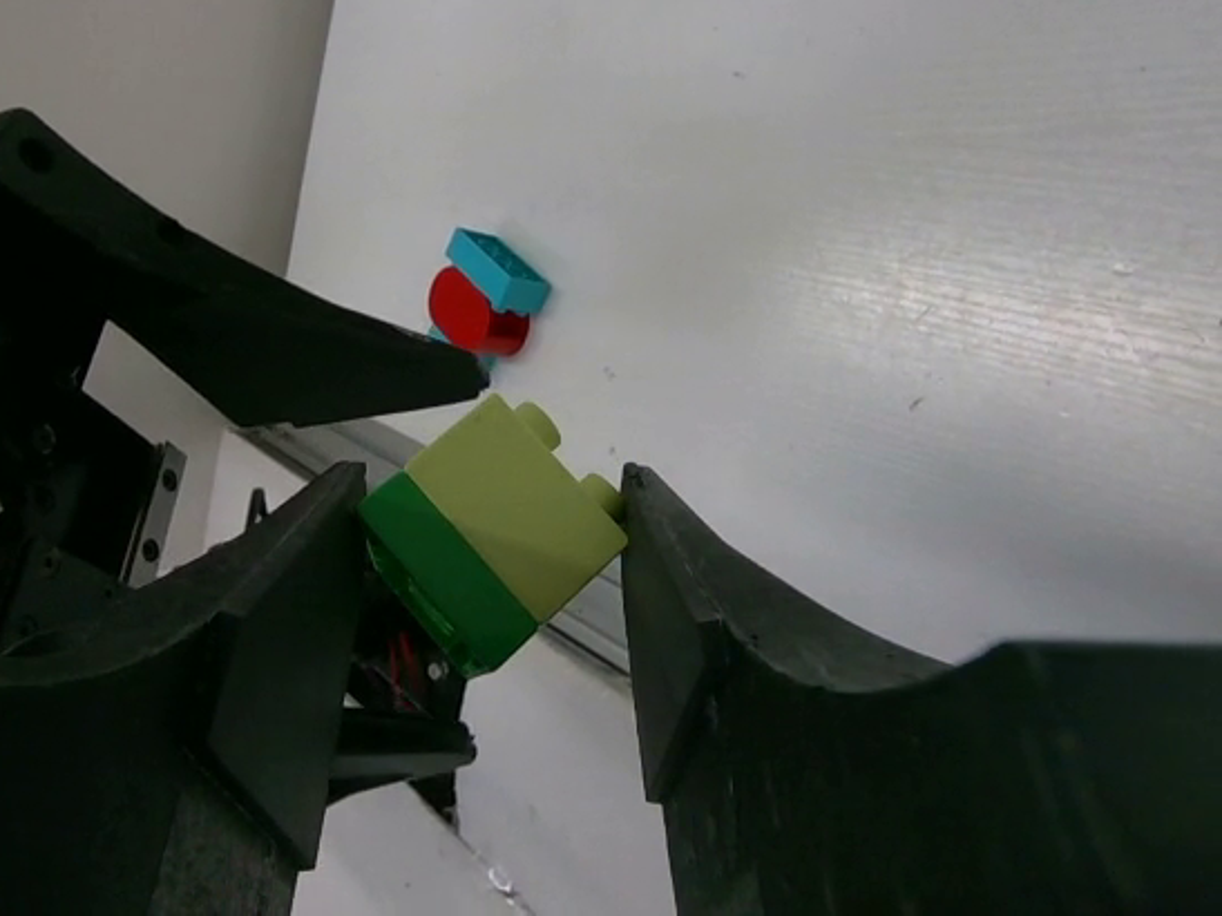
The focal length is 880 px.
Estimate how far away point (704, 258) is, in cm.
42.1
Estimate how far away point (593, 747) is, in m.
0.444
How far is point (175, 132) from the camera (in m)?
0.729
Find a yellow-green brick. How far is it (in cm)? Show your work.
Pixel: (539, 523)
Edge pixels: (459, 423), (594, 575)
Span in the image = √((594 - 459)² + (575 - 423)²) = 203 px
Actual span ≈ 3.1 cm
Depth = focal length × actual span / span in the image = 880 × 3.1 / 203 = 13.4 cm
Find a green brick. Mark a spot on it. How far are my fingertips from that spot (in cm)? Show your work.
Where the fingertips would meet: at (492, 486), depth ≈ 14.9 cm
Green brick: at (425, 559), depth ≈ 13.0 cm
Ahead = object depth - fingertip depth = 13.0 - 14.9 = -1.9 cm
Right of the fingertips ≈ -0.9 cm
Down from the fingertips ≈ 0.8 cm
Straight-line distance = √(ahead² + right² + down²) = √((-1.9)² + (-0.9)² + 0.8²) = 2.2 cm
